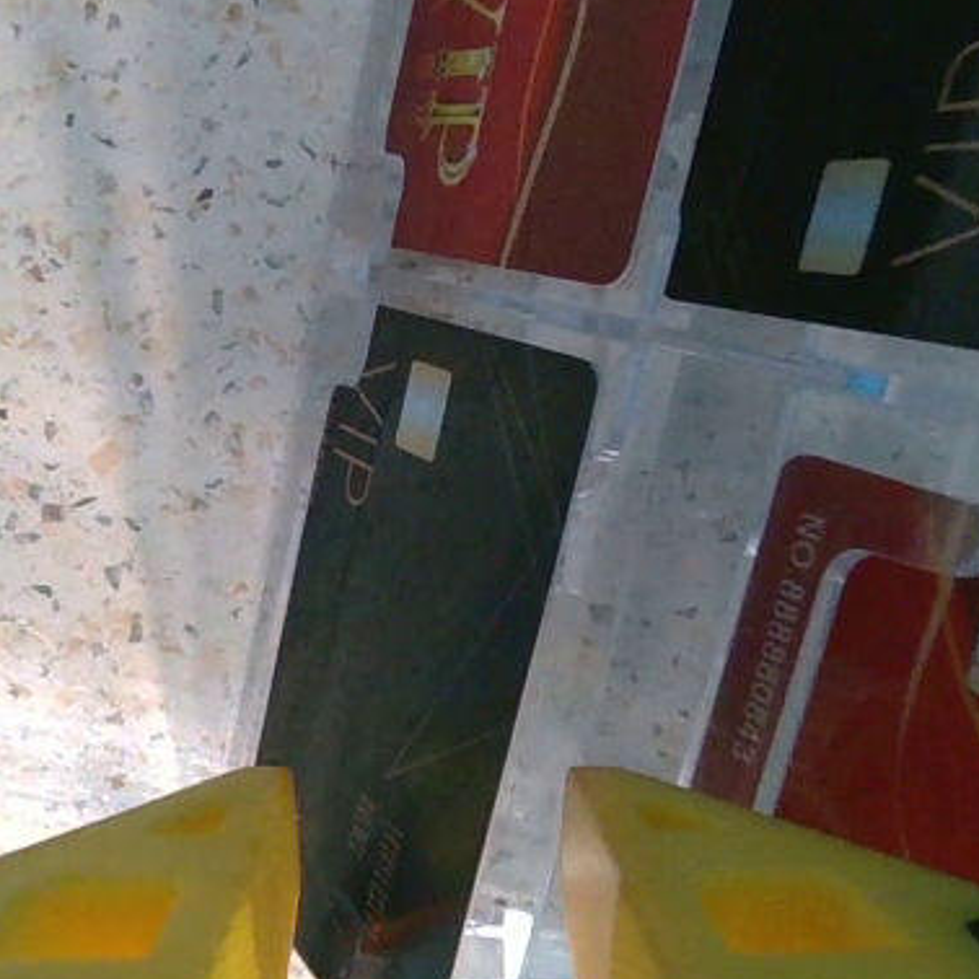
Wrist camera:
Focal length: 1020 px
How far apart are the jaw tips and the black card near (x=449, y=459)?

The fingertips are 4.1 centimeters from the black card near (x=449, y=459).

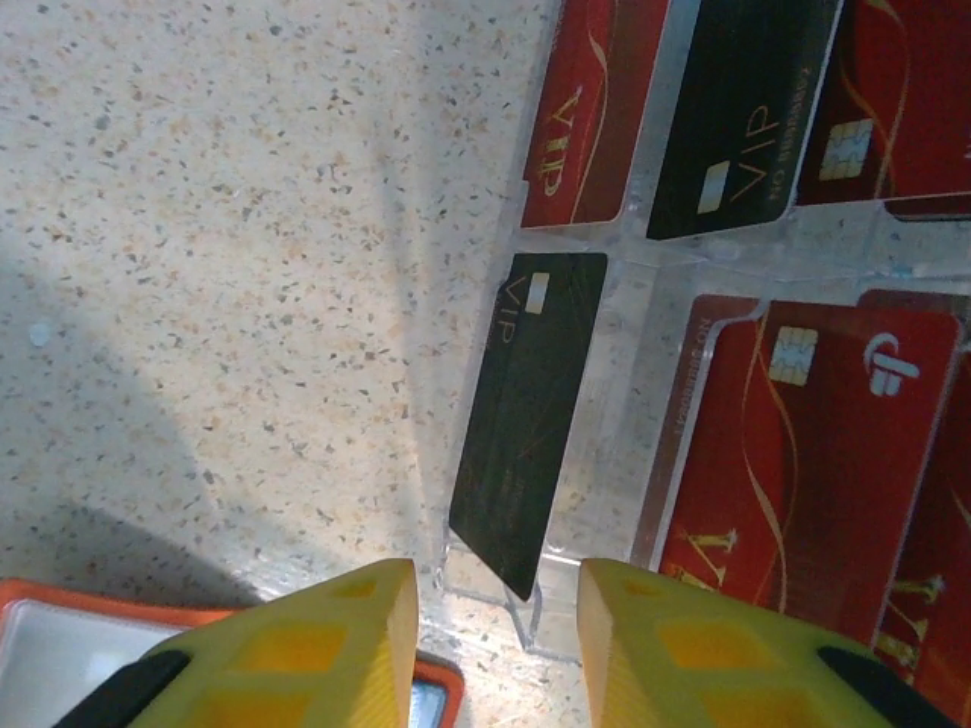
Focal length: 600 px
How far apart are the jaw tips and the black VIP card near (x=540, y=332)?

The fingertips are 7.7 centimeters from the black VIP card near (x=540, y=332).

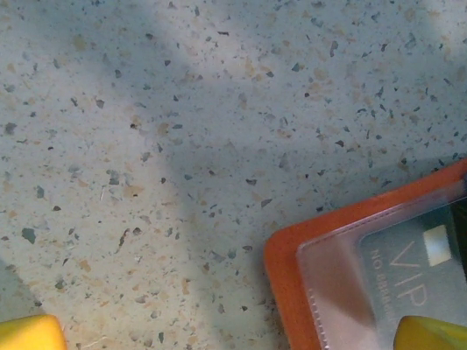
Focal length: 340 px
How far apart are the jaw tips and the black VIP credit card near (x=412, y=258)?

The fingertips are 5.9 centimeters from the black VIP credit card near (x=412, y=258).

